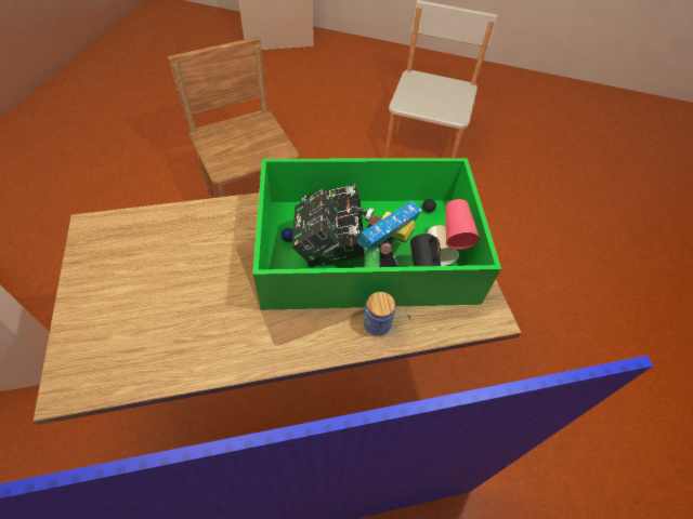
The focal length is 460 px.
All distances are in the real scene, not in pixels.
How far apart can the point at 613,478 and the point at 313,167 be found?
172.3cm

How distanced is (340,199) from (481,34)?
65.09 inches

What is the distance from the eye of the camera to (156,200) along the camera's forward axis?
2626mm

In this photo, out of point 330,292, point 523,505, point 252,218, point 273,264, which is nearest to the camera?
point 330,292

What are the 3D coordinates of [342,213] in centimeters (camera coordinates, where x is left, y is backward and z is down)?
(1.1, -130.0, -13.1)

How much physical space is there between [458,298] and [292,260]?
47.3cm

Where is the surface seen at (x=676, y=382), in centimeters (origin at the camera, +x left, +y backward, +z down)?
(-151.3, -210.4, 56.4)

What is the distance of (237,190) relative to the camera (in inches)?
106.24

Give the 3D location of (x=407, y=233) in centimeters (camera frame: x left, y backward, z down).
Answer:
(-16.7, -124.9, -7.2)

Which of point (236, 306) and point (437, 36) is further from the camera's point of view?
point (437, 36)

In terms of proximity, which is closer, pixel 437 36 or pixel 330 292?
pixel 330 292

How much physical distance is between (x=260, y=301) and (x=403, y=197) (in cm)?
57.6

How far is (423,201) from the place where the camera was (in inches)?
56.35

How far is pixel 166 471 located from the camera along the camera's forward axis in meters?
0.70

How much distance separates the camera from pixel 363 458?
919 millimetres

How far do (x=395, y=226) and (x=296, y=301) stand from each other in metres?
0.32

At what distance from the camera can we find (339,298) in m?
1.19

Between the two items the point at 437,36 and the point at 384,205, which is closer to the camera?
the point at 384,205

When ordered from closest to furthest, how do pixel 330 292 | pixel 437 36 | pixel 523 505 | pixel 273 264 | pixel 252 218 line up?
1. pixel 330 292
2. pixel 273 264
3. pixel 252 218
4. pixel 523 505
5. pixel 437 36

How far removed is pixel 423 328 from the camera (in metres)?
1.21

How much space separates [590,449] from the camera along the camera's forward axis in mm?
1912

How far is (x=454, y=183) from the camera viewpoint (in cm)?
141.8

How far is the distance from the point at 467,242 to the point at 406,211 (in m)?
0.19
